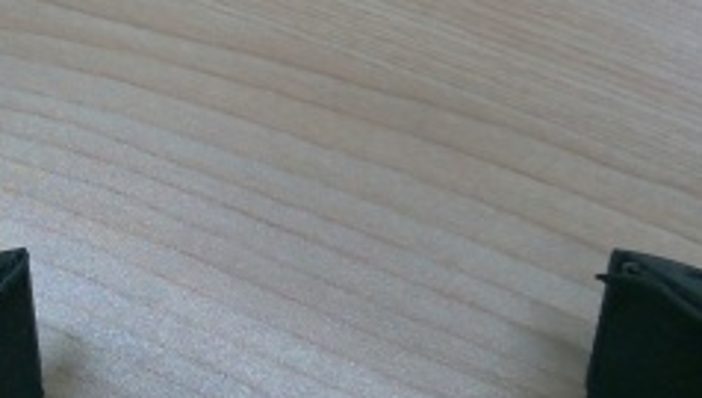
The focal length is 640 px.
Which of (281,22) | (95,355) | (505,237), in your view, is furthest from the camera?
(281,22)

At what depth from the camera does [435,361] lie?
10.2cm

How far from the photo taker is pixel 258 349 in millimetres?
100

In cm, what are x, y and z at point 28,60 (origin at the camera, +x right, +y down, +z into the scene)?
(-6.5, -2.8, 12.4)

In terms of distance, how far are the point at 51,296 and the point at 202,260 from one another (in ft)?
0.08

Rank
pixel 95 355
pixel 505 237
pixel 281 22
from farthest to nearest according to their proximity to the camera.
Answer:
pixel 281 22, pixel 505 237, pixel 95 355

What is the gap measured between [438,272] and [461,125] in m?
0.03

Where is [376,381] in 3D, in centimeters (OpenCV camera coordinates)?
(0.4, 2.8, 9.9)

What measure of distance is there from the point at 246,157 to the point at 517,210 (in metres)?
0.05

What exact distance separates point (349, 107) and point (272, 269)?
38 mm

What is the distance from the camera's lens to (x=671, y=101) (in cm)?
13.6

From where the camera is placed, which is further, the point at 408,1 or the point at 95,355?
the point at 408,1

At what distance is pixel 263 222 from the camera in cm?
11.1

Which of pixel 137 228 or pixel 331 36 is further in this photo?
pixel 331 36

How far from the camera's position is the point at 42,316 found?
97 mm

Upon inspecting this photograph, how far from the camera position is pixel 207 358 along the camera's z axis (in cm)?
9.8

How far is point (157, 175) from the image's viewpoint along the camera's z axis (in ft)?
0.37

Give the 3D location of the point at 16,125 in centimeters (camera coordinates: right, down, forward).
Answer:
(-6.4, -1.4, 11.5)

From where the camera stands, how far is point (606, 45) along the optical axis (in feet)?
0.47

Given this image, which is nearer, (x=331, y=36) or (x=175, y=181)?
(x=175, y=181)

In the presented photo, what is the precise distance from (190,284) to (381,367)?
0.03 meters

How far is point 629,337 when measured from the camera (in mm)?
82
